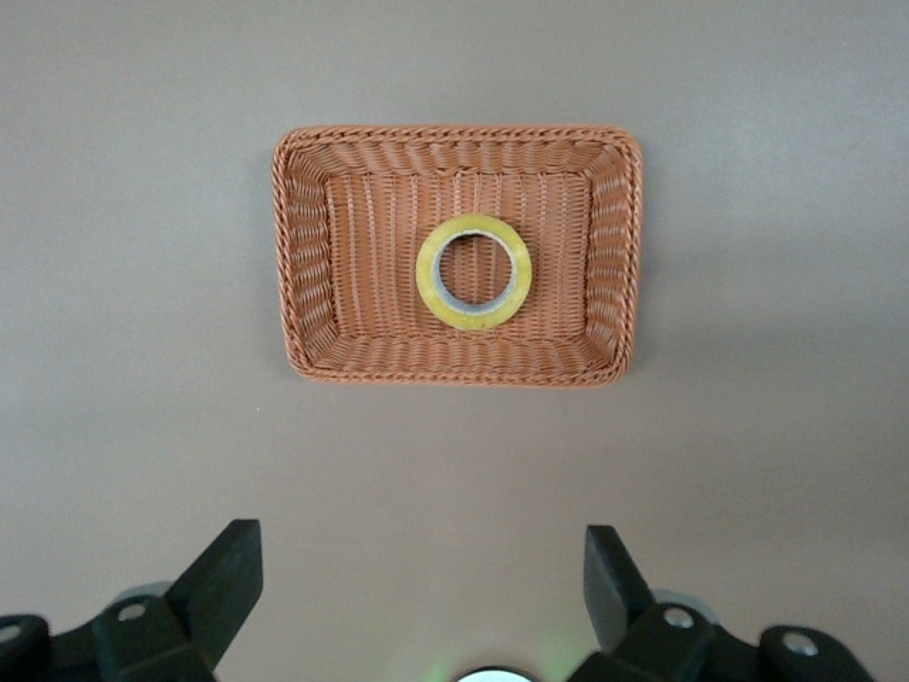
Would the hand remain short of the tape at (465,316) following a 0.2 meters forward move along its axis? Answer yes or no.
Yes
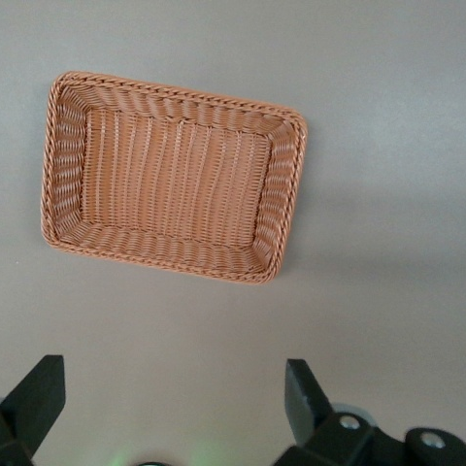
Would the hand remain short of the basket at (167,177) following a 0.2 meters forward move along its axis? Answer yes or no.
Yes
